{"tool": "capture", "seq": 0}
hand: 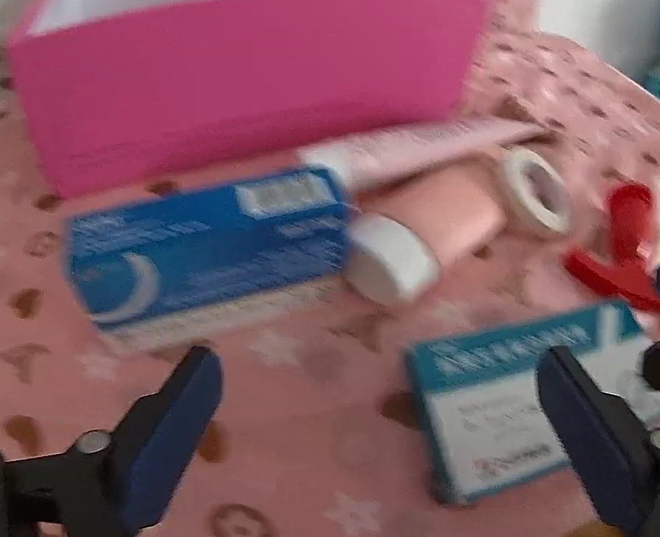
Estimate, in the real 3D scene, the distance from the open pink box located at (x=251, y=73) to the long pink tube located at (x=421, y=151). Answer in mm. 104
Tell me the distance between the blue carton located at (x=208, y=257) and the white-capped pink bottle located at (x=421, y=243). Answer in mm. 90
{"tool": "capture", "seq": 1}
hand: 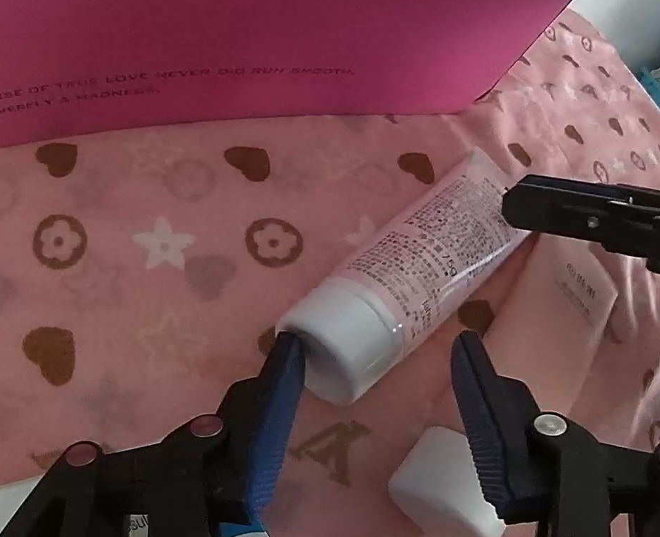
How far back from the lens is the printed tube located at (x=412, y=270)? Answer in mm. 137
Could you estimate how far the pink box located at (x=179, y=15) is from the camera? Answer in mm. 117
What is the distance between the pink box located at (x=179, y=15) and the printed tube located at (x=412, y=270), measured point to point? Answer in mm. 113
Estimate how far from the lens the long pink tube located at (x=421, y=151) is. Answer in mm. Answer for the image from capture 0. 229
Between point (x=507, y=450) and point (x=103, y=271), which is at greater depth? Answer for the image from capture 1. point (x=103, y=271)
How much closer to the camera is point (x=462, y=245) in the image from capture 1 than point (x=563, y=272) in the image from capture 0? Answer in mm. 64
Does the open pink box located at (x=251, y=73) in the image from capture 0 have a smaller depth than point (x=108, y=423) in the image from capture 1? no
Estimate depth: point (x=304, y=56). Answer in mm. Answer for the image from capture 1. 154
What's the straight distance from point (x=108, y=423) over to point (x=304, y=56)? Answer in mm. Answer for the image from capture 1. 145
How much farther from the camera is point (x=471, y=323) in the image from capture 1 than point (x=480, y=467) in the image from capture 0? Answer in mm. 33
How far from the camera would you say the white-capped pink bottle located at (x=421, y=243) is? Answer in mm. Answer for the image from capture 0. 187
